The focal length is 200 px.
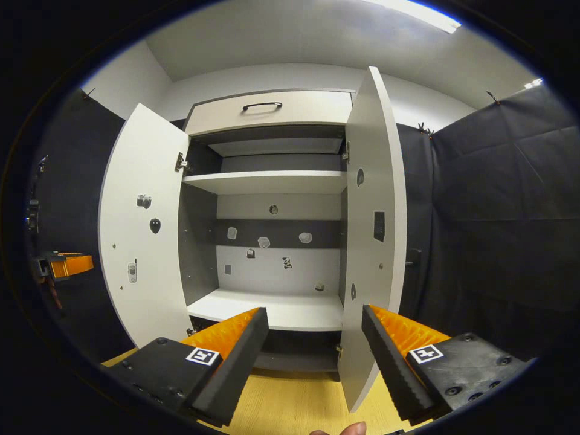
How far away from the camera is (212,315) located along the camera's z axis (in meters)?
0.480

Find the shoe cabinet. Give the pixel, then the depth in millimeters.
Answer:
(279, 181), 551 millimeters

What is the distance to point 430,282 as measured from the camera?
2.860 feet

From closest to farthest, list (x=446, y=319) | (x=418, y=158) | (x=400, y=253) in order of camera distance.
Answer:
(x=400, y=253)
(x=446, y=319)
(x=418, y=158)

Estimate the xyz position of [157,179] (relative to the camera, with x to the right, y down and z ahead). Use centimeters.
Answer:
(-34.1, -11.0, 39.9)

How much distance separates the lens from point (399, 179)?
0.184m

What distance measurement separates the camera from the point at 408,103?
43.41 inches

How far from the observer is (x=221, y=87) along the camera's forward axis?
1.216 metres

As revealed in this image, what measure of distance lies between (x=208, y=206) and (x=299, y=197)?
358 mm

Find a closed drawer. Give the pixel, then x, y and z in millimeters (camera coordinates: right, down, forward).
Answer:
[270, 112], at (-65, -340, 476)

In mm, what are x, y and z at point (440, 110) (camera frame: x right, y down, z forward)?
(1320, -1151, 1099)

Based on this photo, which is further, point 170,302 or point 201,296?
point 201,296

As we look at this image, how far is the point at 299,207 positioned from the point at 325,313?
1.481ft

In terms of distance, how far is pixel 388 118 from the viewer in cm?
19.1

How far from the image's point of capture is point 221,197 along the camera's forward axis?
77.4cm

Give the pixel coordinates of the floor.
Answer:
[300, 399]

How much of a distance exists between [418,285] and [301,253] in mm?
817

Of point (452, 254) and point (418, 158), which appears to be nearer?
point (452, 254)

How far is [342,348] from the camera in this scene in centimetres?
40.8

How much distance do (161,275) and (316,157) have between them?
0.717 m
